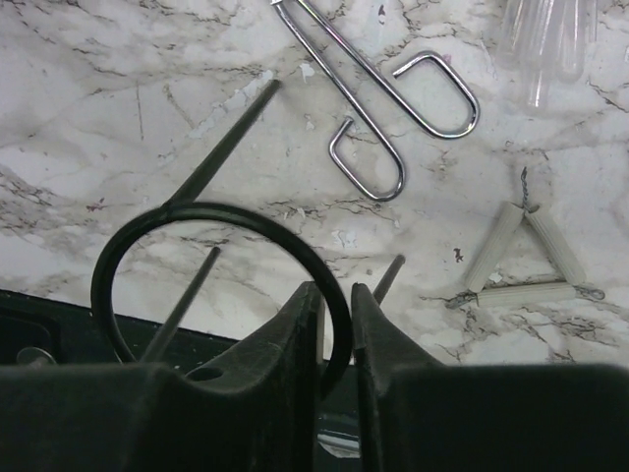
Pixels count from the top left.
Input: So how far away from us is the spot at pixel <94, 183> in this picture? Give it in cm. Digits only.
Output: 26.6
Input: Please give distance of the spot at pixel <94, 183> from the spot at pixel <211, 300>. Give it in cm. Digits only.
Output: 9.9
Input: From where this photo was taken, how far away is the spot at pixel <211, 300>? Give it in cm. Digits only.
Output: 28.4
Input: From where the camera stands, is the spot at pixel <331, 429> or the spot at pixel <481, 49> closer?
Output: spot at pixel <481, 49>
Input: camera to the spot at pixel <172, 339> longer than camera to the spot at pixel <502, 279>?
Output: Yes
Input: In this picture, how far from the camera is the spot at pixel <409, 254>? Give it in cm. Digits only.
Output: 24.8
